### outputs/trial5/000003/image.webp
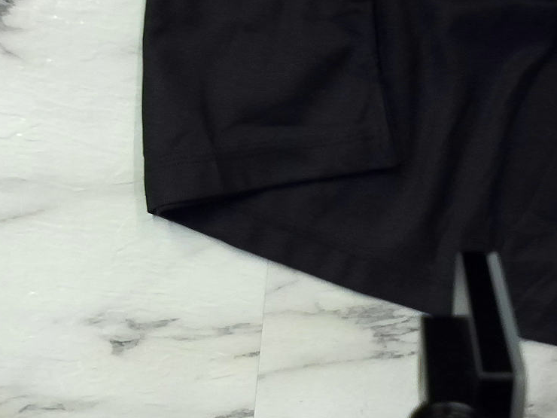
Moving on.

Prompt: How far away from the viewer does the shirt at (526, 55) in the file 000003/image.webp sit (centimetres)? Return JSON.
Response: {"result_cm": 45}

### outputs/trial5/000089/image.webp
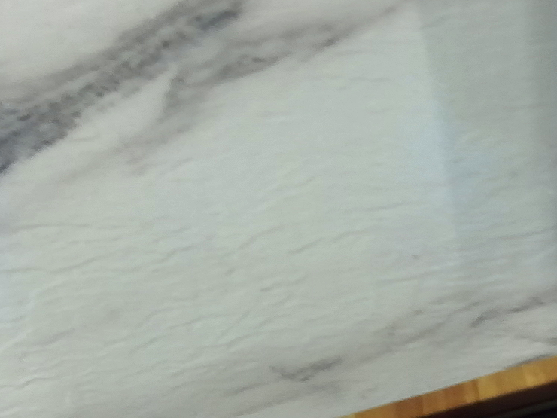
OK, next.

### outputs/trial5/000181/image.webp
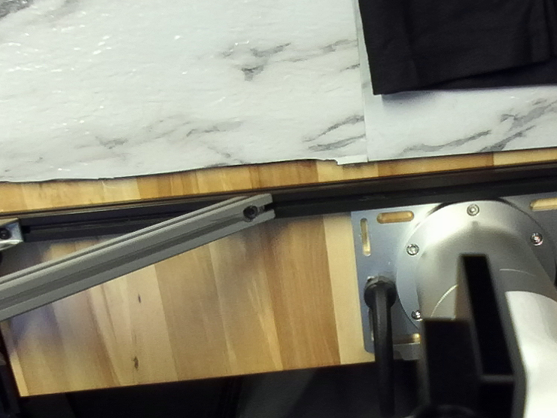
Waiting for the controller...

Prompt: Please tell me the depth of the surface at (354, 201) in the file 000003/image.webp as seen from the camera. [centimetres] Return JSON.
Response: {"result_cm": 45}

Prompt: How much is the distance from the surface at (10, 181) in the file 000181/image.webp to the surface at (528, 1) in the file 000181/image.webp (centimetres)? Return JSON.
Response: {"result_cm": 40}

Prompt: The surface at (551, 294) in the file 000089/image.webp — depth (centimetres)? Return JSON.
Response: {"result_cm": 24}

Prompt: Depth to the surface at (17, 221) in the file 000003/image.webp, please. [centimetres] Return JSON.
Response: {"result_cm": 44}

